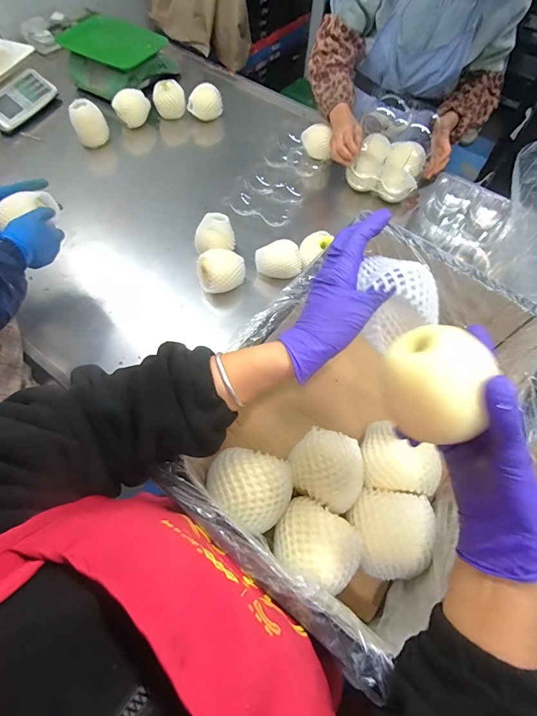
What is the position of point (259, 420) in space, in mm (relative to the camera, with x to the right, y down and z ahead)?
(-13, 88, 508)

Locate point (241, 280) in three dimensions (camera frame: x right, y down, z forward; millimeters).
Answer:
(-62, -174, 810)

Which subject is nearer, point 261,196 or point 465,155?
point 261,196

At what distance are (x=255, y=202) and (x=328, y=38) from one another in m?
0.437

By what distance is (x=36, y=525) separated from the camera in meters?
0.213

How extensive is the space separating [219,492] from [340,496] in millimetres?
136

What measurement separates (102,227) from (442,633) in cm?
99.1

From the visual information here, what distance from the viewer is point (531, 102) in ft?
4.391

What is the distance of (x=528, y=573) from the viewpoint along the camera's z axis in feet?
0.845

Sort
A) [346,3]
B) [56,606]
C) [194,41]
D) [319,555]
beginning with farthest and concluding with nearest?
[194,41] > [346,3] > [319,555] > [56,606]

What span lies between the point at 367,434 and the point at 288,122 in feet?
3.209

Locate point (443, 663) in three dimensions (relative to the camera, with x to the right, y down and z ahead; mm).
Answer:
(133, 233, 275)

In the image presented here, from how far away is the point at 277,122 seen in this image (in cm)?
105.6

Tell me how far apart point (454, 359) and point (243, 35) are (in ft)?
6.006

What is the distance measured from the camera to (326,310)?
351 millimetres

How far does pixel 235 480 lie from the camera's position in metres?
0.383

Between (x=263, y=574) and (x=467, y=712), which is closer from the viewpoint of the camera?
(x=467, y=712)

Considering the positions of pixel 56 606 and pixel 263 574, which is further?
pixel 263 574

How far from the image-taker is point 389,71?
922 millimetres

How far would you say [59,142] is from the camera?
107.5 centimetres

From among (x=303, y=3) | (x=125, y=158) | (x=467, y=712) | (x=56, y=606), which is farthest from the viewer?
(x=303, y=3)

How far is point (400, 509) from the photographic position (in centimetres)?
39.4

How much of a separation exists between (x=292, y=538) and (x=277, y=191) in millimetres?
880
